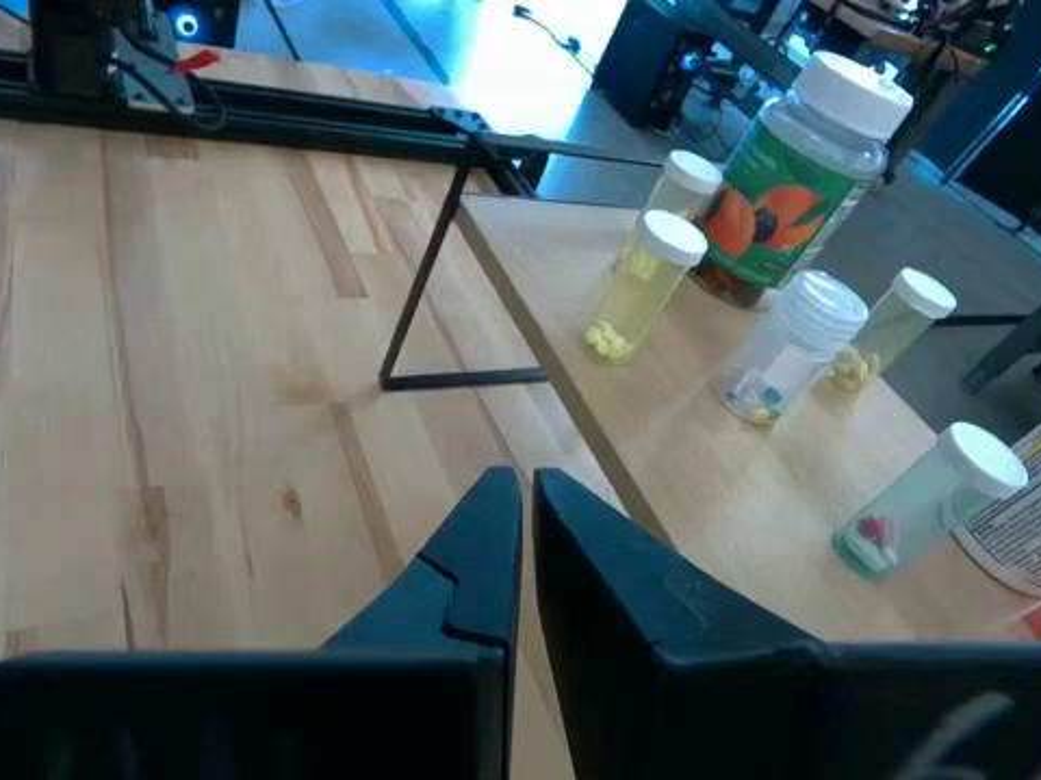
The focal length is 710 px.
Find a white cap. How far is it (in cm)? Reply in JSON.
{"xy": [846, 89], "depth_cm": 30.3}
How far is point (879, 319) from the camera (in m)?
0.320
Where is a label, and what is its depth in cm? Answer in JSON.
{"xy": [784, 204], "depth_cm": 32.9}
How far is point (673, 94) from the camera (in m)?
3.329
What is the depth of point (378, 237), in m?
0.565
